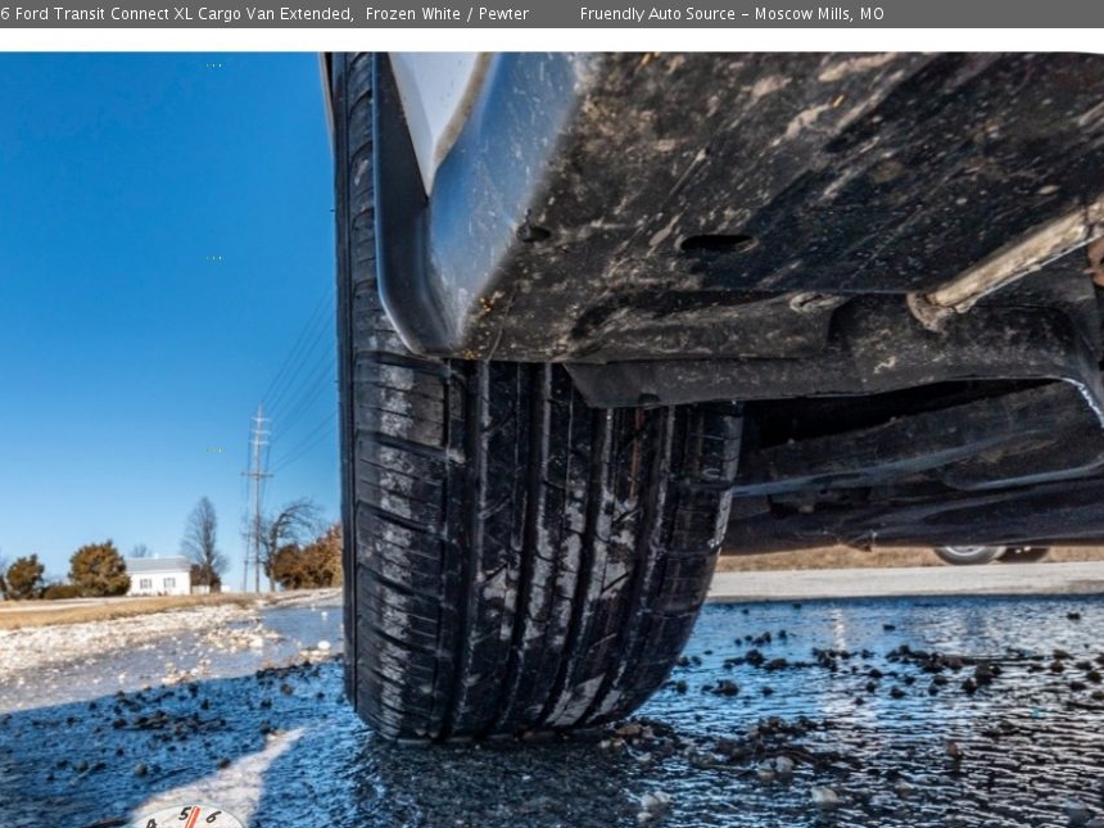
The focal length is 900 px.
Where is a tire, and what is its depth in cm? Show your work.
Pixel: (507, 517)
Edge pixels: (333, 66), (600, 718)
Apparent size = sqrt((600 - 333)^2 + (718 - 66)^2) = 705 px
Physical size ≈ 42.0 cm
Depth = focal length * physical size / apparent size = 900 * 42.0 / 705 = 53.6 cm
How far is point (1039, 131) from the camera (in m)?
0.25
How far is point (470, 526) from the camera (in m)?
0.52
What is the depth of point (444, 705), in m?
0.60
